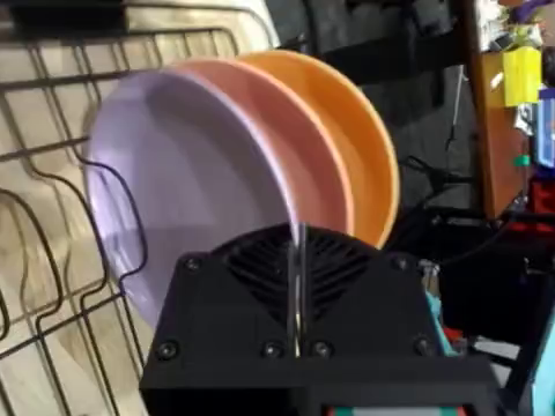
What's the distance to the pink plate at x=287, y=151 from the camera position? roughly 25.5 centimetres
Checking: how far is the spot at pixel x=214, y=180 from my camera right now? roughly 22.7 centimetres
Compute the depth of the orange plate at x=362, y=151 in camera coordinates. roughly 27.8 centimetres
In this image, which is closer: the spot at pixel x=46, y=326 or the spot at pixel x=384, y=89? the spot at pixel x=46, y=326
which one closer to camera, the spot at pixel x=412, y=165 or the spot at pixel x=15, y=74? the spot at pixel x=15, y=74
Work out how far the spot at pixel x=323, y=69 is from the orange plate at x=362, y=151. roughly 5.9 centimetres
